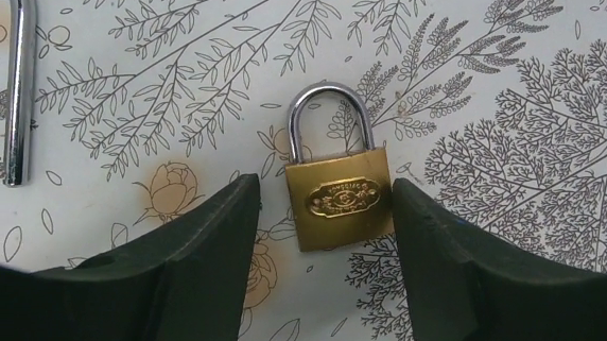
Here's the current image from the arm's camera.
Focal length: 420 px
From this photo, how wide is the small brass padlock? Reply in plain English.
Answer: 36 mm or so.
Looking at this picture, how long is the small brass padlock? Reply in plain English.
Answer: It comes to about 59 mm.
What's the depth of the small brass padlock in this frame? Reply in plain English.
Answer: It's 146 mm away.
